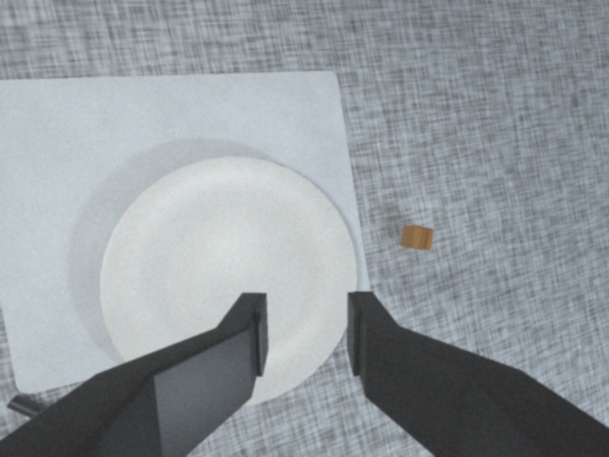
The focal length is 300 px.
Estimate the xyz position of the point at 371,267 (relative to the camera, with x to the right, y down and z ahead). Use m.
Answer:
(0.076, 0.045, 0.335)

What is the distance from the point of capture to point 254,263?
296 mm

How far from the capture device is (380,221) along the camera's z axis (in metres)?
0.34

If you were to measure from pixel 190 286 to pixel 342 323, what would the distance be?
0.16 meters

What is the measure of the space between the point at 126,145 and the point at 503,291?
46.2 centimetres

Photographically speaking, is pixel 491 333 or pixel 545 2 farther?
pixel 545 2

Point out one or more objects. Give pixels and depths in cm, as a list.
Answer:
- plate [227,254]: 29.0 cm
- cube [417,237]: 32.2 cm

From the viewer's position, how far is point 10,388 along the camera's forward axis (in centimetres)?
25.0

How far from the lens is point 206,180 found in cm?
27.8

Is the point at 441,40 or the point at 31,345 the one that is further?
the point at 441,40

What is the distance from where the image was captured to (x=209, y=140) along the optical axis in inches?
11.46

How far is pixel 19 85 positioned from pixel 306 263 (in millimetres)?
298

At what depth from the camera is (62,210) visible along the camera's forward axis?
259 mm

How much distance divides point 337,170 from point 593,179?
39.0 centimetres

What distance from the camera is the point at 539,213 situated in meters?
0.40

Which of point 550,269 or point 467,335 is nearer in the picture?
point 467,335

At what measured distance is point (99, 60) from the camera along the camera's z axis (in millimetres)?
270

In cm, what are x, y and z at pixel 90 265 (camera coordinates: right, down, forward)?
(-19.1, 3.3, 26.4)
